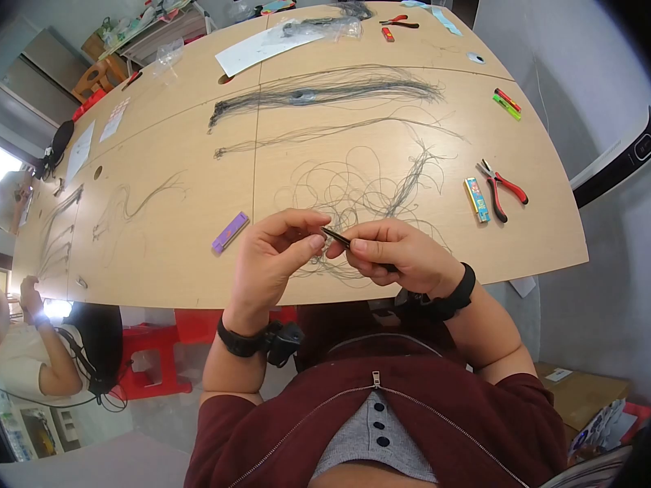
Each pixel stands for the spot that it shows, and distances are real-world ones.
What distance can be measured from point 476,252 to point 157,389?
50.77 inches

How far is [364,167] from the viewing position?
1.310ft

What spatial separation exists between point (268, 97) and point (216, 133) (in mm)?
135

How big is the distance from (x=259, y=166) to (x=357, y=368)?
0.359m

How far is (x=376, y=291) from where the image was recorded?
351 mm

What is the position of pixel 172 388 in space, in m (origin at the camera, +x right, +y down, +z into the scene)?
(-0.711, 0.684, 0.871)

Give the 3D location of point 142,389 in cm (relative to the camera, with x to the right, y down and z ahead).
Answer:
(-78.2, 62.9, 72.5)

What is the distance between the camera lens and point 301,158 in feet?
1.357

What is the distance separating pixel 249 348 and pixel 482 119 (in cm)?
57.9

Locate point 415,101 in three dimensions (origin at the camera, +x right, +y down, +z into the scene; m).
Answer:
(0.184, -0.286, 0.421)

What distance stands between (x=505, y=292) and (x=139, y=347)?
1621mm

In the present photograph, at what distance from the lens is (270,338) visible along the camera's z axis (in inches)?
10.66

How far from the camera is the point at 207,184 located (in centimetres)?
42.3

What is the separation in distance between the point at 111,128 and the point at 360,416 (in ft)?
3.332

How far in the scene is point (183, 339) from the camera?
634mm

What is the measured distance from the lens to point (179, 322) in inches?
25.38

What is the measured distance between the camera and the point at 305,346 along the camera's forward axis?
0.548 meters

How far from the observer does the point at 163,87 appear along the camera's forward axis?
21.59 inches
